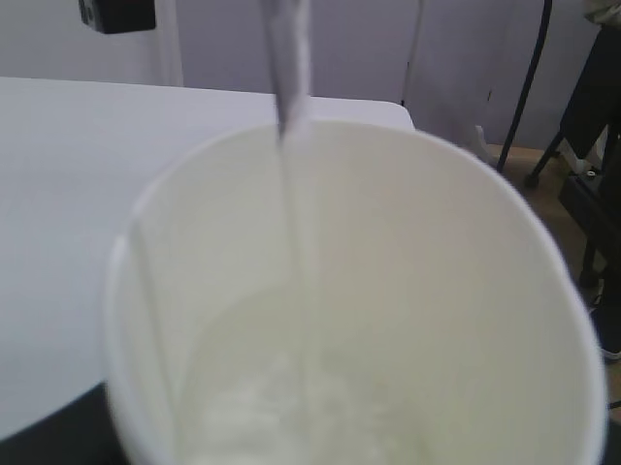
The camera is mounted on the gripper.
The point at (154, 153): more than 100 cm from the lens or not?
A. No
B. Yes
A.
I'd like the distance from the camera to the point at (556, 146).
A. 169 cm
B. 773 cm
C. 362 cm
A.
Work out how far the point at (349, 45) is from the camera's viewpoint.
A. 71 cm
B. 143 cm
B.
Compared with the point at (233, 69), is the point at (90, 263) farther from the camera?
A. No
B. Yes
A.
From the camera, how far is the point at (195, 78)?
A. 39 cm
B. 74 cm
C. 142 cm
C.
